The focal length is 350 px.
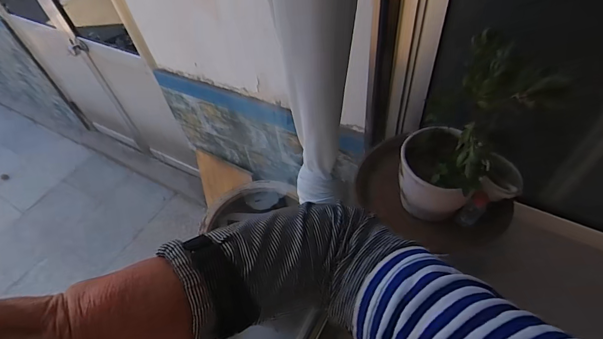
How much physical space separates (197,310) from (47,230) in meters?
2.283

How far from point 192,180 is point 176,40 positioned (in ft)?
3.673

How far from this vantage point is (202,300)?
24.3 cm

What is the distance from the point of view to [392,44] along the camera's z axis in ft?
2.495

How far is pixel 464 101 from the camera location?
27.35 inches

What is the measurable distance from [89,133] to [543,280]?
2.718 m

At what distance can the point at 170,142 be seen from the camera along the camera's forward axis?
2.090 m

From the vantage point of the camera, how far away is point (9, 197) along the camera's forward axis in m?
2.272

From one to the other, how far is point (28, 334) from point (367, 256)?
0.227 meters

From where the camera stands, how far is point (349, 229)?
1.013 feet

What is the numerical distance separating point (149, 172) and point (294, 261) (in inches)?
87.20

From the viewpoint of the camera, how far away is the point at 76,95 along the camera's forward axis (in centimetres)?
216.0

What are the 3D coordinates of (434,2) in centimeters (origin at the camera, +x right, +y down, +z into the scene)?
(25.2, -31.7, 65.9)

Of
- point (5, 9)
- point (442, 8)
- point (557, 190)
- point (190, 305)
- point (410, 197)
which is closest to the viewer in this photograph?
point (190, 305)

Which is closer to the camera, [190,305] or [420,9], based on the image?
[190,305]

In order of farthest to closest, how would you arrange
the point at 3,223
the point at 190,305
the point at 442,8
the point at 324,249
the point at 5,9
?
the point at 3,223
the point at 5,9
the point at 442,8
the point at 324,249
the point at 190,305

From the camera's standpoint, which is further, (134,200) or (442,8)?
(134,200)

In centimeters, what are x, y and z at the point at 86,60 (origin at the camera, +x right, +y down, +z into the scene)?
(-106.5, -54.3, 172.5)

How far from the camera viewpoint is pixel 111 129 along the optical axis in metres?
2.251

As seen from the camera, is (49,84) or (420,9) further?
(49,84)

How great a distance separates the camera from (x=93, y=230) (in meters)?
2.032

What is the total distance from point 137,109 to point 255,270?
1967mm

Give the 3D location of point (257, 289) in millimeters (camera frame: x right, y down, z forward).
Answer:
(-34, 93, 270)
